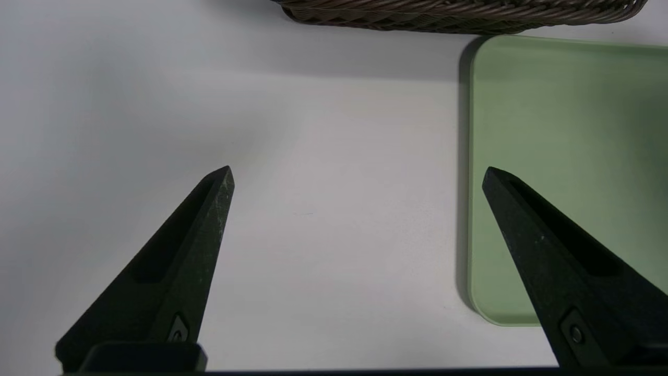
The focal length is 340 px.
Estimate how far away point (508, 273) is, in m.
0.310
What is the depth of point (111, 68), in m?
0.296
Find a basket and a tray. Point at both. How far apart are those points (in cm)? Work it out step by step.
Basket: at (529, 17), depth ≈ 22.5 cm
Tray: at (569, 95), depth ≈ 32.7 cm
Gap across the image ≈ 10.2 cm
Depth gap = 32.7 - 22.5 = 10.2 cm
Distance = √(gap across the image² + depth gap²) = √(10.2² + 10.2²) = 14.4 cm
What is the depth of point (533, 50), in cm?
32.6
